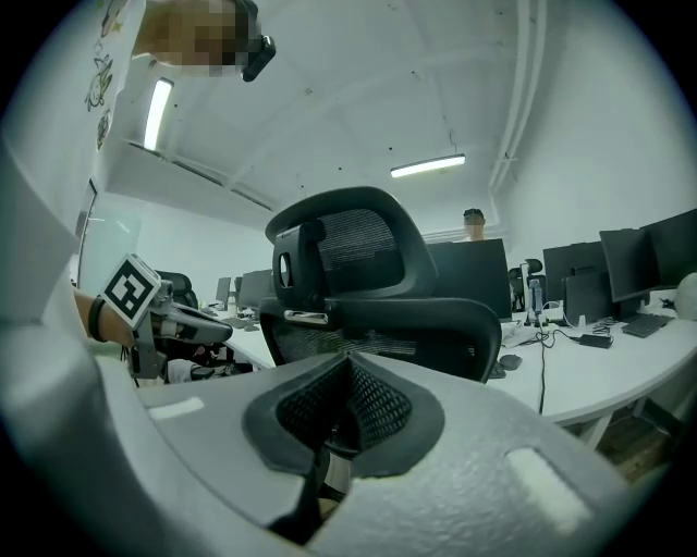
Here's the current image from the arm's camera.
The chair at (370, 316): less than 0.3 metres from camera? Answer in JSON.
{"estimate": true}
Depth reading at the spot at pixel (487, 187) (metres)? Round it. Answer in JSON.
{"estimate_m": 2.4}
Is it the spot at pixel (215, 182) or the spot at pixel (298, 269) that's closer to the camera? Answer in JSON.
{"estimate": "spot at pixel (298, 269)"}
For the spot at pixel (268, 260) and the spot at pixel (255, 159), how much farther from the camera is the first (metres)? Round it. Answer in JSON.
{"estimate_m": 1.5}
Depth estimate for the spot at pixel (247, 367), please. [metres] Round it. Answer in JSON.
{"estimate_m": 1.0}
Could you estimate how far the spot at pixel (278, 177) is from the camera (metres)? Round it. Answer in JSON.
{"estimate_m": 3.0}
